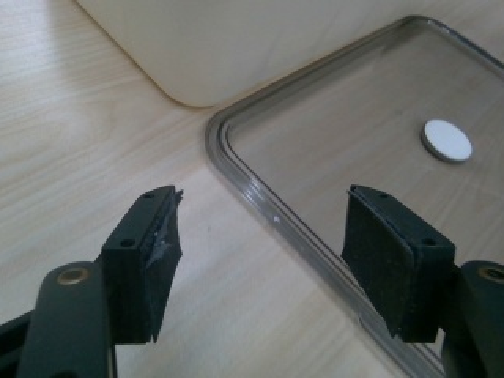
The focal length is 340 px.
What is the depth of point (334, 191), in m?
0.199
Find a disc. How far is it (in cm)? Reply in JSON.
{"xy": [446, 140], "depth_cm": 23.7}
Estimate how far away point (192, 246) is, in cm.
16.1
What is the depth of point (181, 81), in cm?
18.6
